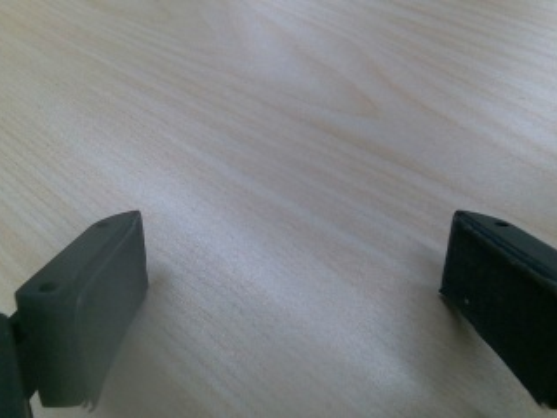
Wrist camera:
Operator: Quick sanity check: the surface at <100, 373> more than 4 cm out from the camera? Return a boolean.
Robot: true
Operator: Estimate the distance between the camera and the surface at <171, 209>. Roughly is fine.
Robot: about 11 cm
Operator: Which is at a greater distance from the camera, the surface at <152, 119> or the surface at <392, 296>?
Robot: the surface at <152, 119>
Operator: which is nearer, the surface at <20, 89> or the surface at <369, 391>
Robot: the surface at <369, 391>
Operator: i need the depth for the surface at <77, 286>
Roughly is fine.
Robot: about 6 cm
